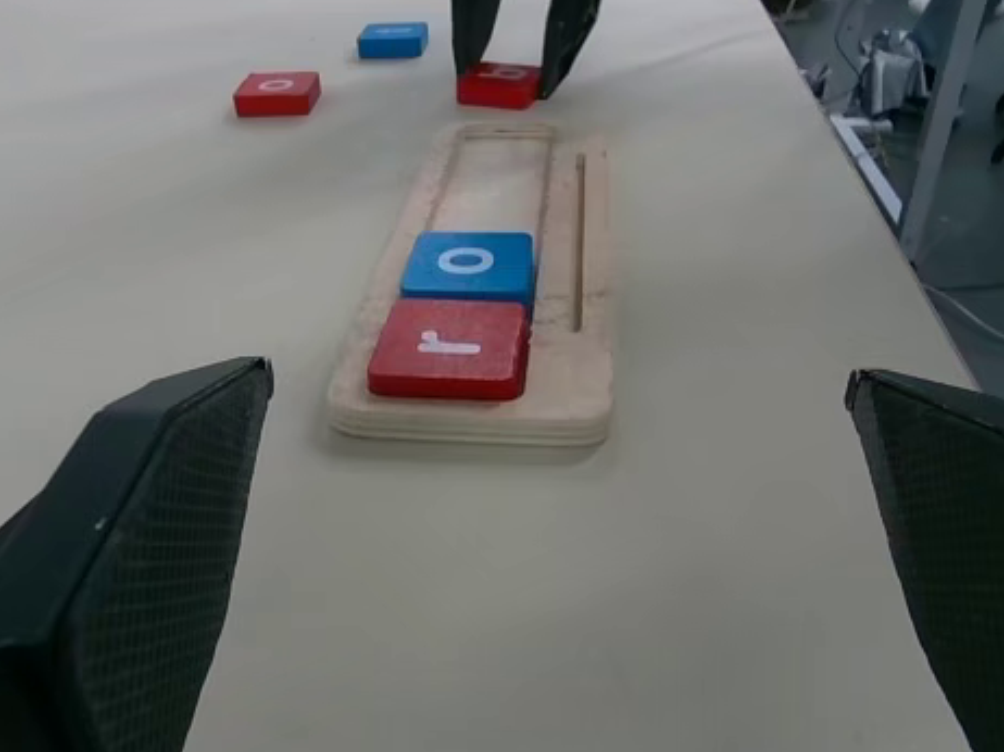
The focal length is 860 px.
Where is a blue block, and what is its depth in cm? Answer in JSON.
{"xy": [394, 42], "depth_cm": 40.5}
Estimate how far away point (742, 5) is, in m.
0.473
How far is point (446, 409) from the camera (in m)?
0.179
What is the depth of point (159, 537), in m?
0.069
